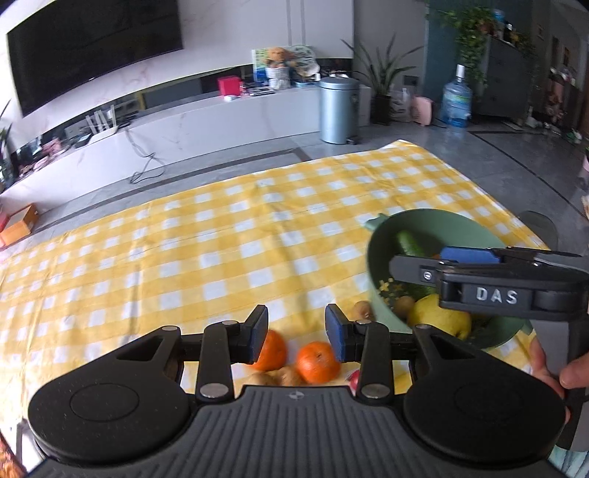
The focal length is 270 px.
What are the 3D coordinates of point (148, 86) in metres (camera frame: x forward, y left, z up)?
(1.361, 0.947, 1.024)

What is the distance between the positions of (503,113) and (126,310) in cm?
344.8

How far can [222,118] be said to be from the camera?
1486 mm

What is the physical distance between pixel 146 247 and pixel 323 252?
0.936 feet

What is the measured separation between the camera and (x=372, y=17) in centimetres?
147.5

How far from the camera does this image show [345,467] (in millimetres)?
37

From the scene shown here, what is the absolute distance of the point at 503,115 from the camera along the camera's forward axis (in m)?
2.125

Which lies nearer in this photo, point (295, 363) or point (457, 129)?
point (295, 363)

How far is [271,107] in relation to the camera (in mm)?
1551

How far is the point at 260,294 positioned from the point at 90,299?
0.273m

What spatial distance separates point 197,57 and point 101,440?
1.899m

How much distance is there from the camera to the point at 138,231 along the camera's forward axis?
17.20 inches

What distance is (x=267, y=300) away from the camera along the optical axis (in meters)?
0.328

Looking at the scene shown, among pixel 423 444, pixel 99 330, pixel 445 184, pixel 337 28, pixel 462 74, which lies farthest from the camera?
pixel 462 74

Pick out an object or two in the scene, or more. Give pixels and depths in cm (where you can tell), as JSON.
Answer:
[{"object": "yellow lemon", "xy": [438, 318], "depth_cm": 20.7}, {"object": "cucumber", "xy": [411, 243], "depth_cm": 29.9}, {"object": "green bowl", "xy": [383, 235], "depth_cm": 30.1}, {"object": "cloth", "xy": [184, 257], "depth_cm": 38.6}, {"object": "kiwi", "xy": [405, 304]}, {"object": "metal bin", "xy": [337, 109], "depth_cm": 145.1}]

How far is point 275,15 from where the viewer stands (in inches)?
52.06

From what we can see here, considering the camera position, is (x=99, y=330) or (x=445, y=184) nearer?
(x=99, y=330)

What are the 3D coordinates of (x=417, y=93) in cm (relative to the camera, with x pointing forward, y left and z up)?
(205.1, -111.7, 139.6)
